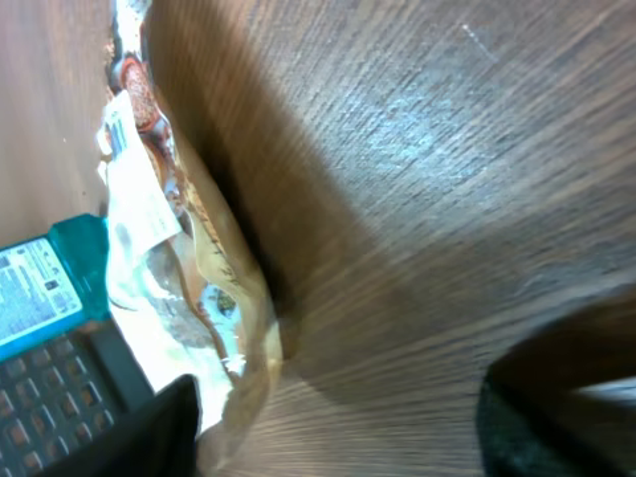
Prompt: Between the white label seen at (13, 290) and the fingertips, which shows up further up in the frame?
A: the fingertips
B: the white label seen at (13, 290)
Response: B

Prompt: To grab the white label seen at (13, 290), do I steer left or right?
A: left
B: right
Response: A

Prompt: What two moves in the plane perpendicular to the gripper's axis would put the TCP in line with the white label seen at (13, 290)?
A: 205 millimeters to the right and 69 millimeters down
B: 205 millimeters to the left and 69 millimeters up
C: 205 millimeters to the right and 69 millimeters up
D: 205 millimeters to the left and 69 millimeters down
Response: D

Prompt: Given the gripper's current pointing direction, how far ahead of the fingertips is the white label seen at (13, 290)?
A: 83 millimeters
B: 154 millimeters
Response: B

